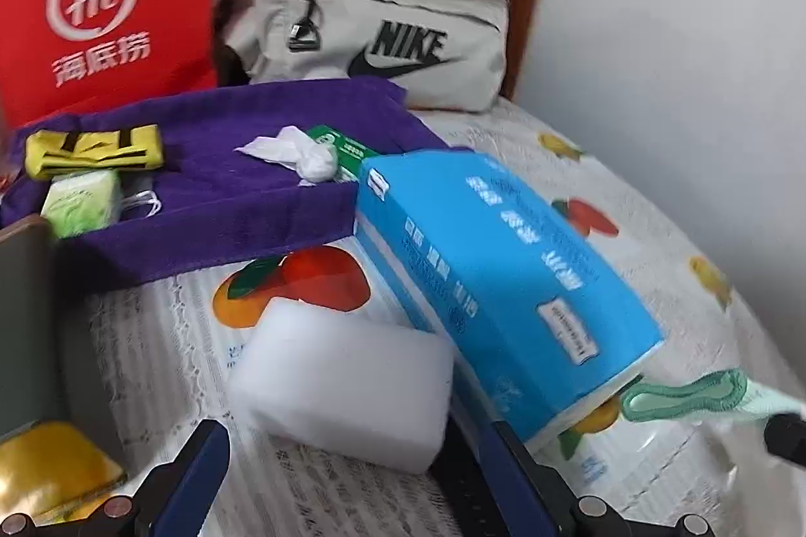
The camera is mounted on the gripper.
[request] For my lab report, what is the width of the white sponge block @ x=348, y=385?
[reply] Maybe 5.3 cm.
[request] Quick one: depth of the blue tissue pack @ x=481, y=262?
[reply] 15.0 cm, roughly.
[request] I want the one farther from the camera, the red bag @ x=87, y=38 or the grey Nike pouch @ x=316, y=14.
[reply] The grey Nike pouch is deeper.
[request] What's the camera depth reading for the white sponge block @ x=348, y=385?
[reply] 14.0 cm, roughly.
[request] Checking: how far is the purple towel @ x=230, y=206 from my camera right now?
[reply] Approximately 19.4 cm.
